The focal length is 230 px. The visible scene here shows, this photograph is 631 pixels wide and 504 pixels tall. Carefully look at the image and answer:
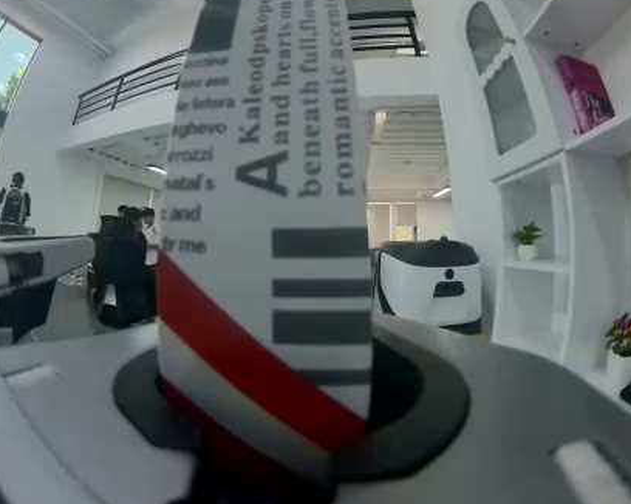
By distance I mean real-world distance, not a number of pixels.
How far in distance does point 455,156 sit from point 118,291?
8.879 ft

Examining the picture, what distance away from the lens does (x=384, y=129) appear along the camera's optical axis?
8.685ft

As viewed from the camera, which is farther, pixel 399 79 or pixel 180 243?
pixel 399 79

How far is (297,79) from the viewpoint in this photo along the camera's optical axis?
57 mm

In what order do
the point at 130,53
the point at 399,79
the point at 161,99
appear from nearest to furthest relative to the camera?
the point at 399,79 < the point at 161,99 < the point at 130,53

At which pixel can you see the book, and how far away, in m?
(277, 192), 0.058 m

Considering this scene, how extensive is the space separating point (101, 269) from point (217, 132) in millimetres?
2023

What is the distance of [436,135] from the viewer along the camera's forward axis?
109.49 inches

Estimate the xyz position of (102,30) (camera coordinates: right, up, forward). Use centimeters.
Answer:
(-427.9, 415.3, 212.7)

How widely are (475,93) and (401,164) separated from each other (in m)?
3.649

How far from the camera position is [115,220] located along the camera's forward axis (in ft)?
4.302

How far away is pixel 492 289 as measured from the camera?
44.19 inches

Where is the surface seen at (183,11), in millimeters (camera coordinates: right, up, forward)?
(-2282, 4043, 2258)

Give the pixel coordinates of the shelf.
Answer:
(600, 53)

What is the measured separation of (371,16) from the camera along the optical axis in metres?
1.800

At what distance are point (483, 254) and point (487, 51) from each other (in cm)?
107.0

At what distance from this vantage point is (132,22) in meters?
2.216

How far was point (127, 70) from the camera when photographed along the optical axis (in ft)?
8.253

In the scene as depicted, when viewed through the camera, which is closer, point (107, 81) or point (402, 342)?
point (402, 342)
